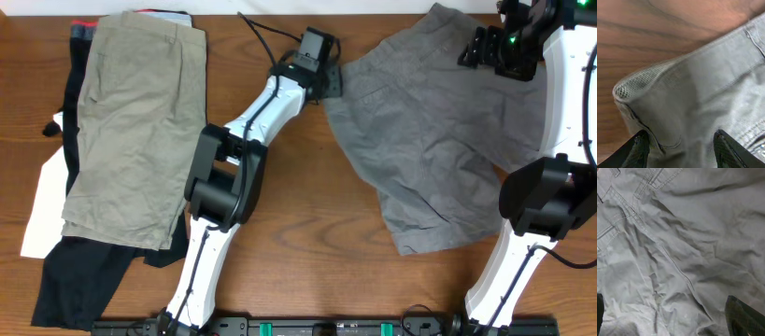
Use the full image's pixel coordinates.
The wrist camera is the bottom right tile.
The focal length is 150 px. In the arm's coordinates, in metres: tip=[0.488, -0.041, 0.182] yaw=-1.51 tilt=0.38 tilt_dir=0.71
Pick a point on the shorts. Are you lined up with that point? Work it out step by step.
Shorts: at (704, 238)
Where the gripper would land: (689, 257)
Gap right in the image ≈ 0.023 m
Gap up in the image ≈ 0.037 m
Image right, in the arm's axes = (cos(yaw), sin(yaw)) = (cos(-1.51), sin(-1.51)) = (0.061, -0.998)
Image up, in the arm's axes = (-sin(yaw), cos(yaw)) = (0.998, 0.061)
Move = gap right × image right + gap up × image up = 0.023 × (0.061, -0.998) + 0.037 × (0.998, 0.061) = (0.038, -0.021) m
New position = tip + move = (0.488, -0.041) + (0.038, -0.021) = (0.526, -0.062) m
Length of the move = √(0.038² + (-0.021)²) = 0.043 m
Lined up (within 0.02 m)? 0.043 ≥ 0.02, so no
